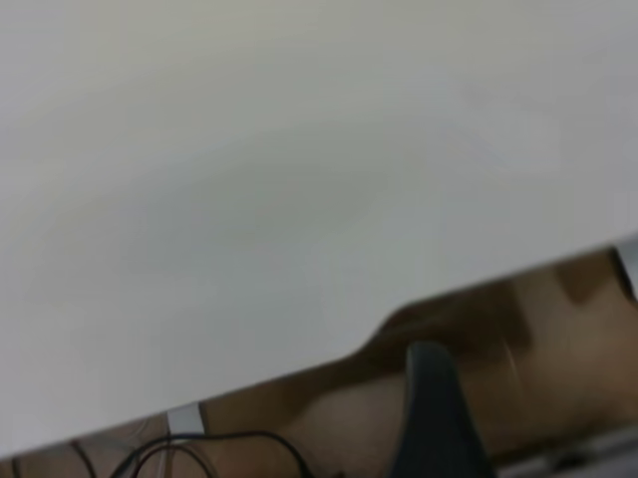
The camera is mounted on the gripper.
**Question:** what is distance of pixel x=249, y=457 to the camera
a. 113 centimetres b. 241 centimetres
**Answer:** a

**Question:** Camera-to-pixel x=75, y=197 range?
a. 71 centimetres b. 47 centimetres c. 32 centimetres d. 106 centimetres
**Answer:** b

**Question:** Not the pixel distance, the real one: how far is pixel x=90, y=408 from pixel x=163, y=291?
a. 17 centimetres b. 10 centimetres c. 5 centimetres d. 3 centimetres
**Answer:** b

